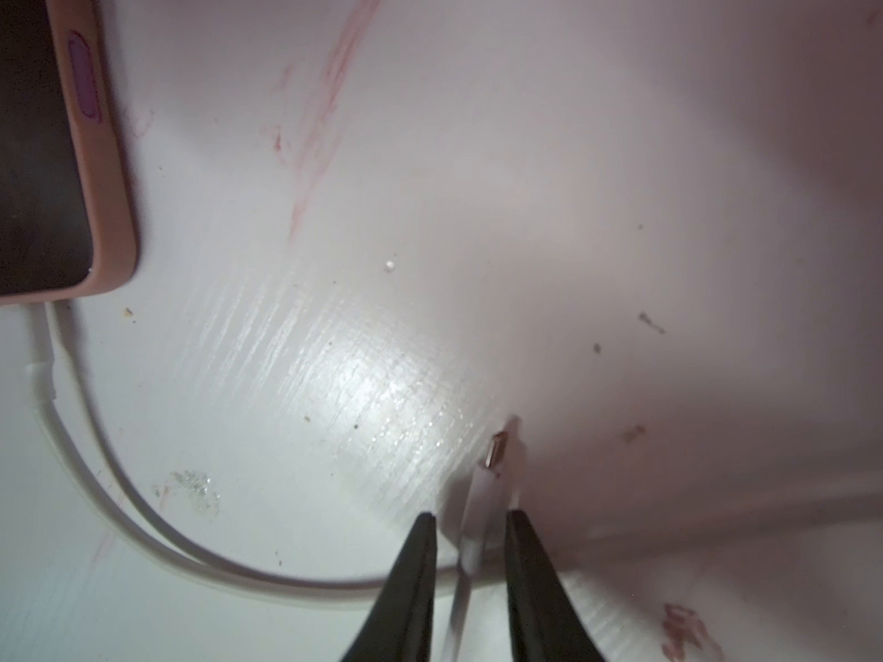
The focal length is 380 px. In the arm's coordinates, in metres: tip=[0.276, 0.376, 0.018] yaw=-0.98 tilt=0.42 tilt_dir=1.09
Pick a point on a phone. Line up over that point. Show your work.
Phone: at (33, 219)
Going straight down, the gripper lands at: (471, 524)
Error right in the picture ~ -0.119 m
Error up in the picture ~ 0.074 m
Picture right, in the arm's axes = (cos(yaw), sin(yaw)) = (cos(-0.98), sin(-0.98)) = (0.557, -0.830)
Picture up, in the arm's axes = (-sin(yaw), cos(yaw)) = (0.830, 0.557)
Move = error right * picture right + error up * picture up = -0.119 * (0.557, -0.830) + 0.074 * (0.830, 0.557) = (-0.005, 0.140) m
New position = tip + move = (0.276, 0.376) + (-0.005, 0.140) = (0.271, 0.516) m
Length of the move = sqrt((-0.005)**2 + 0.140**2) = 0.140 m
Lined up before the move (within 0.02 m)? 0.140 >= 0.02, so no
